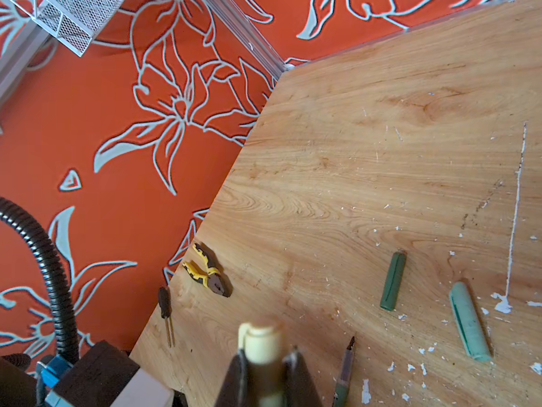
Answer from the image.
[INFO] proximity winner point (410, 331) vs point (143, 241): Point (410, 331).
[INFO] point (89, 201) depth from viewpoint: 613 millimetres.
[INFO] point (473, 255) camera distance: 293 millimetres.
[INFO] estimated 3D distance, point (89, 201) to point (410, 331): 595 millimetres.
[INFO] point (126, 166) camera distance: 644 millimetres.
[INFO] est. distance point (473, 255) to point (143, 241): 610 millimetres.
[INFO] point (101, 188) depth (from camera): 622 millimetres.
